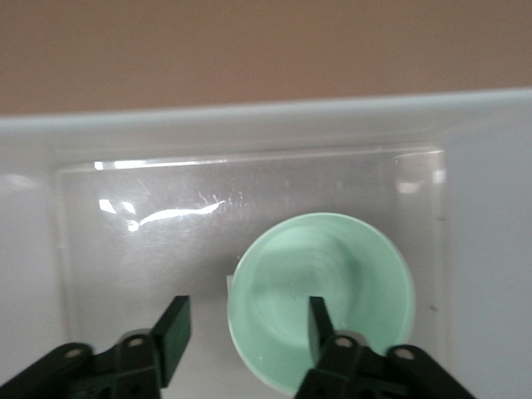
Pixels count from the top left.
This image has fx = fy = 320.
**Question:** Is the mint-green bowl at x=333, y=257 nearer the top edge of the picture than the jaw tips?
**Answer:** Yes.

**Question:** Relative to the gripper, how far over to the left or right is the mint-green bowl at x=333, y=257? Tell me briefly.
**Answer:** 2.4 inches to the right.

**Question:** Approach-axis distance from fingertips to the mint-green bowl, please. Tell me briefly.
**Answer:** 3.3 inches from the fingertips.

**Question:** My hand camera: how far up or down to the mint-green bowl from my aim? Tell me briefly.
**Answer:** 0.5 inches up.

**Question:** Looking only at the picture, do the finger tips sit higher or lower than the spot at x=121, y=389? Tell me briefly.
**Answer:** The finger tips are higher in the picture.

